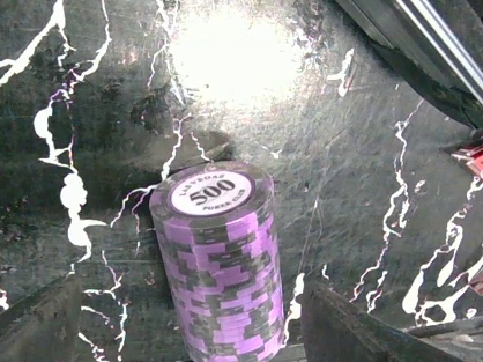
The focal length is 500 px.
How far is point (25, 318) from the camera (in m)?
0.11
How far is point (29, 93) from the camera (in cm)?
14.8
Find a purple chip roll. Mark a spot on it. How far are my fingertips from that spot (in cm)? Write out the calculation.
Where the fingertips would meet: at (187, 292), depth ≈ 14.9 cm
Purple chip roll: at (222, 274), depth ≈ 15.5 cm
Ahead = object depth − fingertip depth = 15.5 − 14.9 = 0.6 cm
Right of the fingertips ≈ 1.1 cm
Down from the fingertips ≈ -0.5 cm
Straight-line distance = √(ahead² + right² + down²) = √(0.6² + 1.1² + (-0.5)²) = 1.3 cm
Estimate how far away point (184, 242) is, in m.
0.15
